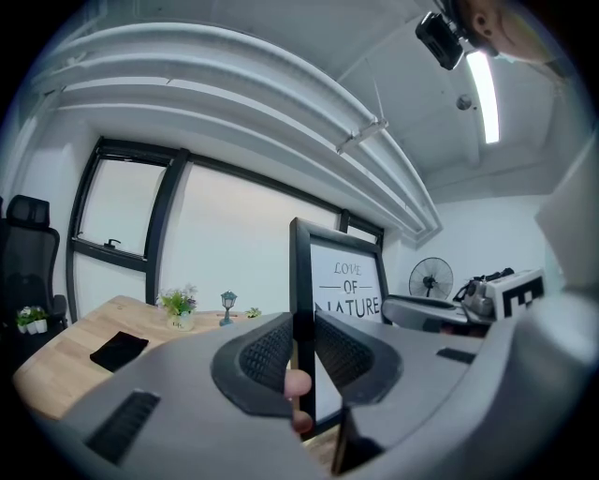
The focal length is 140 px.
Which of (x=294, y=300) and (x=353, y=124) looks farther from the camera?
(x=353, y=124)

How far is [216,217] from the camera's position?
99.1cm

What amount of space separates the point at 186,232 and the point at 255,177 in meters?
0.692

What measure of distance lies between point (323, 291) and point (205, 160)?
1.272 meters

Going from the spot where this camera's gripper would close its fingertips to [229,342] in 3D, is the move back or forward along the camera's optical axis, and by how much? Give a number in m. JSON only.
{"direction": "back", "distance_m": 0.053}

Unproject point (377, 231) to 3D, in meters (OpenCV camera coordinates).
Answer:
(1.110, -0.142, 1.919)

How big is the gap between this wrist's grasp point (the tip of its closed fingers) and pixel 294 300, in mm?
15

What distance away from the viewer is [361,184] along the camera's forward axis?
1348mm

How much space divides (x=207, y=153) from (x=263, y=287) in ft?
3.848

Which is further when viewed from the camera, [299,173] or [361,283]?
[299,173]

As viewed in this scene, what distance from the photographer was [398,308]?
0.134m

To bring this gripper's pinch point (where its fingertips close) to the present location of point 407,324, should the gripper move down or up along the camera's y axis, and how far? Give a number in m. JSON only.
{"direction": "down", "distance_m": 0.037}

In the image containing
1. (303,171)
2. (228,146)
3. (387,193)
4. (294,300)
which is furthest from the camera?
(387,193)

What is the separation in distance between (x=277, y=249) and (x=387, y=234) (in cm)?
169.6

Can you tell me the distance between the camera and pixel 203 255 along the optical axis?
93.5cm

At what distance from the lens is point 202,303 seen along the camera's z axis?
2.978ft

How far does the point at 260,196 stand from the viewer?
117.8cm

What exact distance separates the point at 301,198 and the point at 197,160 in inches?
37.98

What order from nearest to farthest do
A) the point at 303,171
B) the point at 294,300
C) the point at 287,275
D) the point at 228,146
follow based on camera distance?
1. the point at 294,300
2. the point at 228,146
3. the point at 303,171
4. the point at 287,275

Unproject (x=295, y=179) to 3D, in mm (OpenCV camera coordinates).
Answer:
(-58, -515, 1124)

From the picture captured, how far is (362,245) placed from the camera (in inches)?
6.69

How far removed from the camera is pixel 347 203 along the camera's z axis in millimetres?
1431

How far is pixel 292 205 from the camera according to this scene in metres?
1.334

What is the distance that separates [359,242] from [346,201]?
1.322 meters

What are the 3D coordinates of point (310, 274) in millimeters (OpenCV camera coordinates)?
(7, 30, 124)

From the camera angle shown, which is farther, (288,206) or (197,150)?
(288,206)

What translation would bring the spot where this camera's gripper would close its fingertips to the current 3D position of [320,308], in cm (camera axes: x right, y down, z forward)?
(0.9, 1.0, 1.2)
